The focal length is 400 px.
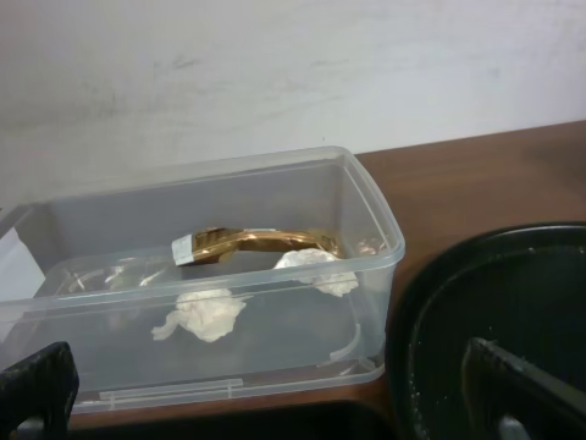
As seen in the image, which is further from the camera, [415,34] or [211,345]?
[415,34]

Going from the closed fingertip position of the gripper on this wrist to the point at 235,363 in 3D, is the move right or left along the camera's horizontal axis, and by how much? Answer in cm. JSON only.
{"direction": "left", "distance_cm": 3.4}

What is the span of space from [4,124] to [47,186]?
0.338ft

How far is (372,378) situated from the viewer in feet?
0.92

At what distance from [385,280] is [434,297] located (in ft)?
0.41

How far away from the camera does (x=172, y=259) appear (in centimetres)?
40.1

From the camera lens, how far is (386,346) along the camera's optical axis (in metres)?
0.29

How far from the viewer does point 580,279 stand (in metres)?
0.35

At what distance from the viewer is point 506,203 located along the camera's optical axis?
18.76 inches

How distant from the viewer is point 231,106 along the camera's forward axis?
57.1 centimetres

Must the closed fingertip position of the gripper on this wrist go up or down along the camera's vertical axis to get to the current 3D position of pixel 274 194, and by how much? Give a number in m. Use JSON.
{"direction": "up", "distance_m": 0.059}

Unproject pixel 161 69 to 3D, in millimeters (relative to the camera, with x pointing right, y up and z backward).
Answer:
(-179, 206, -530)

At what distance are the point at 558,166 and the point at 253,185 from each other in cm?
42.4

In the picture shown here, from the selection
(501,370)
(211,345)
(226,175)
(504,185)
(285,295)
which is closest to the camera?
(501,370)

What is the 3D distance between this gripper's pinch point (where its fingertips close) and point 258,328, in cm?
16.2

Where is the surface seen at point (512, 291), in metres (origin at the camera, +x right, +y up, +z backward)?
(0.185, -0.061, -0.344)

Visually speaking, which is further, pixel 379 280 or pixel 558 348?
pixel 558 348

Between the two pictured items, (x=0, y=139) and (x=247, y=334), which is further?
(x=0, y=139)

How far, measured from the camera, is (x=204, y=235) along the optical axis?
385 mm

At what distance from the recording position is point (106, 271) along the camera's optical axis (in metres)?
0.40

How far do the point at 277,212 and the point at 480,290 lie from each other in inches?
7.82

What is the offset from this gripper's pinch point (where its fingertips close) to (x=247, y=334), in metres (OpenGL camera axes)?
(-0.024, -0.040, -0.160)

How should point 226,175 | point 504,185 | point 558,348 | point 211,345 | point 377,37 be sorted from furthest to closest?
point 377,37 → point 504,185 → point 226,175 → point 558,348 → point 211,345

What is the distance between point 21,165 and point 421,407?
607mm

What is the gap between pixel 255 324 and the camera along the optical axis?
9.84 inches

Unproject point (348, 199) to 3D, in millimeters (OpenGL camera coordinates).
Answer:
(50, 18, -368)

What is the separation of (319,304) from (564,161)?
0.49 m
